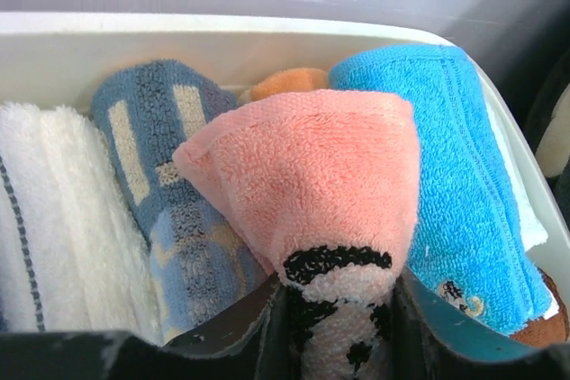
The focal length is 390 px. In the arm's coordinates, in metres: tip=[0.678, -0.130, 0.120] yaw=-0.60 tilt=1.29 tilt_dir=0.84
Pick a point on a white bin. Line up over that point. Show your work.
White bin: pixel (36, 58)
Spot straight below the gripper: (344, 266)
Error right in the image ≈ -0.112 m
Error up in the image ≈ 0.056 m
Image right, in the arm's axes = (cos(yaw), sin(yaw)) = (cos(-0.60), sin(-0.60)) = (0.825, -0.565)
Image up, in the arm's axes = (-sin(yaw), cos(yaw)) = (0.565, 0.825)
Move = error right × image right + error up × image up = -0.112 × (0.825, -0.565) + 0.056 × (0.565, 0.825) = (-0.061, 0.109) m
Goal = tip + move = (0.678, -0.130) + (-0.061, 0.109) = (0.617, -0.021) m
Length of the move = √((-0.061)² + 0.109²) = 0.125 m
Lined up to begin with (within 0.02 m)? 0.125 ≥ 0.02, so no
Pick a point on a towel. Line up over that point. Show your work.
Towel: pixel (302, 161)
Spot straight below the gripper: (344, 266)
Error right in the image ≈ -0.032 m
Error up in the image ≈ 0.016 m
Image right, in the arm's axes = (cos(yaw), sin(yaw)) = (cos(-0.60), sin(-0.60)) = (0.825, -0.565)
Image up, in the arm's axes = (-sin(yaw), cos(yaw)) = (0.565, 0.825)
Move = error right × image right + error up × image up = -0.032 × (0.825, -0.565) + 0.016 × (0.565, 0.825) = (-0.017, 0.031) m
Goal = tip + move = (0.678, -0.130) + (-0.017, 0.031) = (0.661, -0.099) m
Length of the move = √((-0.017)² + 0.031²) = 0.035 m
Lined up to begin with (within 0.02 m)? 0.035 ≥ 0.02, so no
